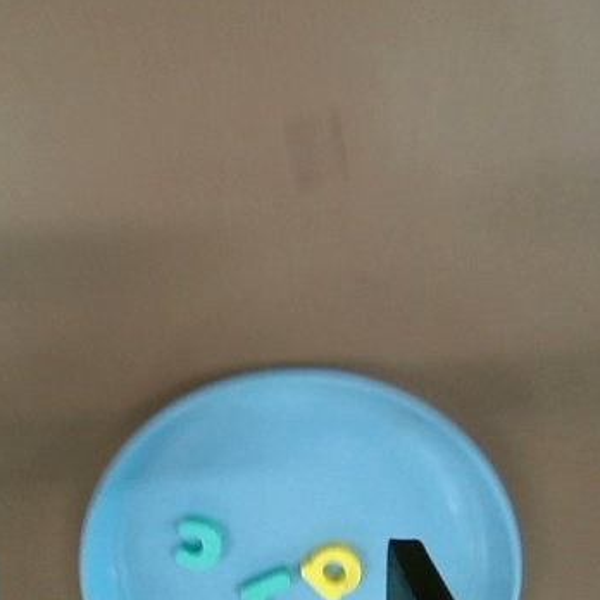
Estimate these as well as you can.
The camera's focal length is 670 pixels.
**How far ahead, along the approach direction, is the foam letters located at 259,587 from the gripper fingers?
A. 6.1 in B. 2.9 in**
A.

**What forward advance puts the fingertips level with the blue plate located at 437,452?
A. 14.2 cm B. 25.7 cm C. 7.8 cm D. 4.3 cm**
A.

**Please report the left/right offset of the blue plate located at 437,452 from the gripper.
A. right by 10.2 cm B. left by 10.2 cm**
A.

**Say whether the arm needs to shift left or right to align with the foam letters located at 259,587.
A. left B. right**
B.

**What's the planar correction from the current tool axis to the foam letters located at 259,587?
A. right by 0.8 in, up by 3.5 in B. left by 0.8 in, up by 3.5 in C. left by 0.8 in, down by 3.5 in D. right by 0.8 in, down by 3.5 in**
D.

